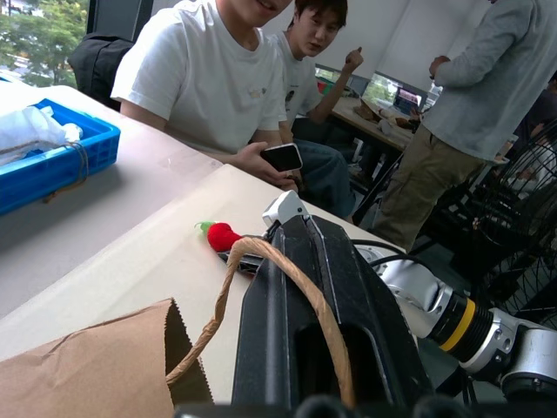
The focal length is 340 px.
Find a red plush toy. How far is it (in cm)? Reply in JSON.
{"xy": [221, 237], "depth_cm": 44.7}
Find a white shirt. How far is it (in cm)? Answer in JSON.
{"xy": [186, 71], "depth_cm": 74.9}
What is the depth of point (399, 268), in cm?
34.3
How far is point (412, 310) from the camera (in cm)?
33.4
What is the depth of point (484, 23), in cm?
108.3
